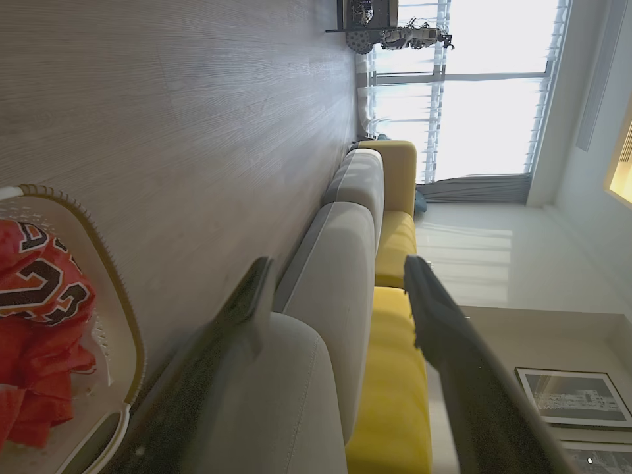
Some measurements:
Find the real distance, not the image one, between the spot at pixel 451,130 and the spot at pixel 405,324. Tell me briefly.
2.81 metres or so.
I'd like to know the distance between the spot at pixel 630,258 and the spot at pixel 85,401. Tell me briefly.
Approximately 3.55 metres.
In the actual world, the spot at pixel 464,17 is how far from the spot at pixel 377,418? Tell me briefly.
Around 3.68 metres, point to point.
Seen from the camera, which is farther off, the spot at pixel 135,136 or the spot at pixel 405,324? Answer in a sentence.
The spot at pixel 405,324 is the more distant one.
Which of the spot at pixel 451,130 or the spot at pixel 464,17 is the shorter distance from the camera? Tell me briefly.
Closer: the spot at pixel 464,17
Work out how far the spot at pixel 630,258 is from the camera's viewpoint. Answer in a sentence.
The camera is 2.43 metres from the spot at pixel 630,258.
